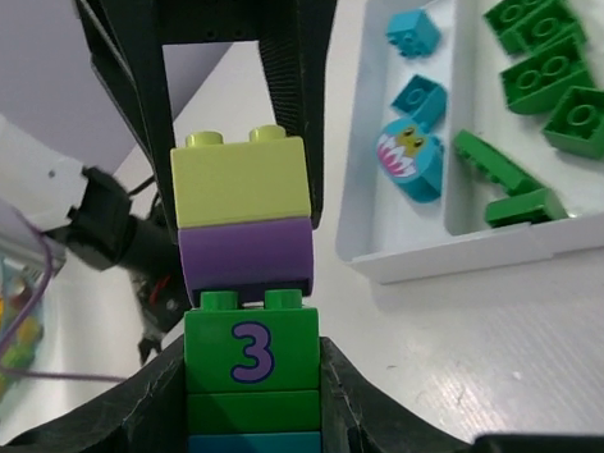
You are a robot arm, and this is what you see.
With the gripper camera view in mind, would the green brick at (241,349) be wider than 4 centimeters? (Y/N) N.
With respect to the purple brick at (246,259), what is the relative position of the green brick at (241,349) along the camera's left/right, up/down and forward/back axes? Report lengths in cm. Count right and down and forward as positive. [-0.1, 2.2, -0.2]
